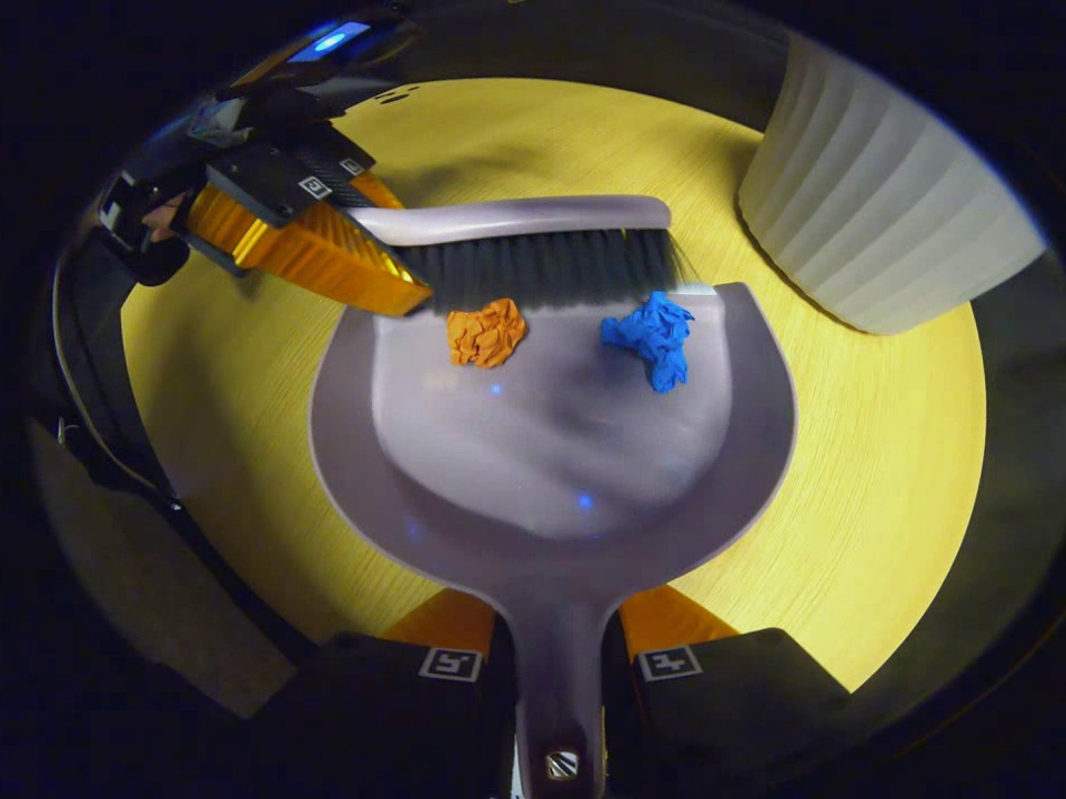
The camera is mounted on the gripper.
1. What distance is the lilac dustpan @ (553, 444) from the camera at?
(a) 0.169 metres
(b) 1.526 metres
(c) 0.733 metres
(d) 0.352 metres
a
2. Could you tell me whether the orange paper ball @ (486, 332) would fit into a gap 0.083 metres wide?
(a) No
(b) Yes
b
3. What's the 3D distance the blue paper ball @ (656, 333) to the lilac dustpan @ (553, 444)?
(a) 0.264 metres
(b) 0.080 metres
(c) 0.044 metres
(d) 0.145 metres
b
